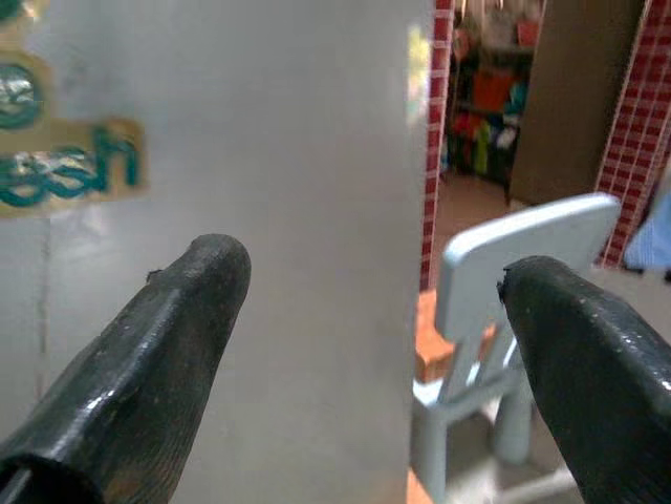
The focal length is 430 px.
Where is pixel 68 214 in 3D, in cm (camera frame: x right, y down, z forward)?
(-13.6, -1.7, 21.3)

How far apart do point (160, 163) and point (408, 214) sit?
8.27 inches

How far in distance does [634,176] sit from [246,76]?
1410 mm

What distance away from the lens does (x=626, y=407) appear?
62 mm

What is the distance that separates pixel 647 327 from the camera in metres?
0.069

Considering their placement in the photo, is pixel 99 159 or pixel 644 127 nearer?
pixel 99 159

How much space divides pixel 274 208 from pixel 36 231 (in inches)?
5.22

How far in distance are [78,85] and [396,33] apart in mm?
204

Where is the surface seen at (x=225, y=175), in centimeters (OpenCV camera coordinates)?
(-6.7, -4.4, 25.5)

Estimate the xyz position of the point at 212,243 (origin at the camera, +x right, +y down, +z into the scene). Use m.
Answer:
(-0.028, -0.001, 0.094)

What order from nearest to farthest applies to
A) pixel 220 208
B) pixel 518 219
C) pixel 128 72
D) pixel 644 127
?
pixel 128 72, pixel 220 208, pixel 518 219, pixel 644 127

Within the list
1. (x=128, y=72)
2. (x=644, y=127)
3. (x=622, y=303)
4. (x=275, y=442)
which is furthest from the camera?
(x=644, y=127)

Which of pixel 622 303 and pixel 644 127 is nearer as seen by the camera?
pixel 622 303

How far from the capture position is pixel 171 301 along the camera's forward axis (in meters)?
0.070

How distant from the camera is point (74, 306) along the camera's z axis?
0.232 metres

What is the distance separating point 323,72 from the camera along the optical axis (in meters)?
0.270

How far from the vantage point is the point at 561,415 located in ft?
0.257

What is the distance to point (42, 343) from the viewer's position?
0.754 feet

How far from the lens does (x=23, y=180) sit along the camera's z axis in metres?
0.197

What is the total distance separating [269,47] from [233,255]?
0.189 m

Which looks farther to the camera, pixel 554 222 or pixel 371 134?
pixel 554 222

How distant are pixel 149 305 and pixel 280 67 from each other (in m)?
0.217

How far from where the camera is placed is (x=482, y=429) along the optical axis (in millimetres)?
955
